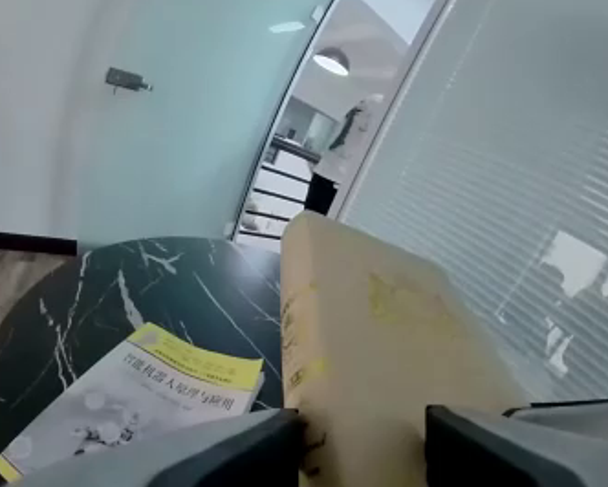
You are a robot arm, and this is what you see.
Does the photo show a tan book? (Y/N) Y
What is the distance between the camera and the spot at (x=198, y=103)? 1398 mm
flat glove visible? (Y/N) N
